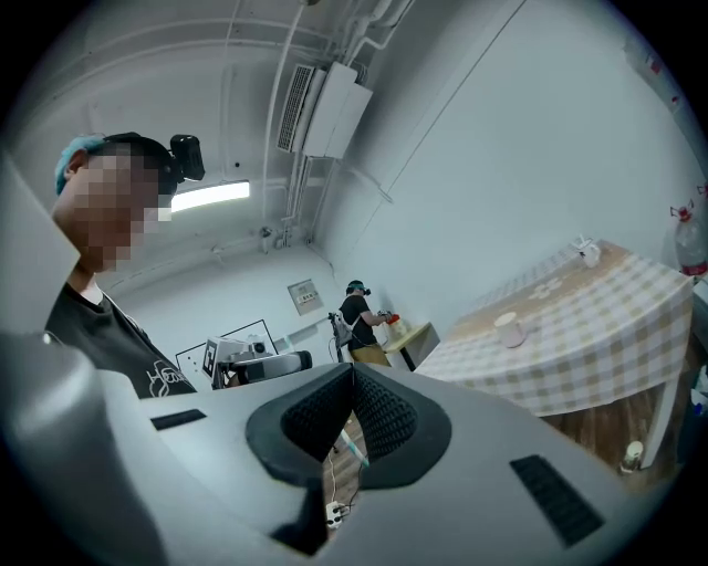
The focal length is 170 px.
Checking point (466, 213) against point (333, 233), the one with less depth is point (466, 213).
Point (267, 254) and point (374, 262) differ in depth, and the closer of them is point (374, 262).
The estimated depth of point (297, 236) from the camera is 2.86 m.
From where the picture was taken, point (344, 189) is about 2.05 m away.
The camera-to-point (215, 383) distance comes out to 0.17 m.
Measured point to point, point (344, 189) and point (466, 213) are 1.55 m apart.
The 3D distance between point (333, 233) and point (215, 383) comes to 2.61 m.
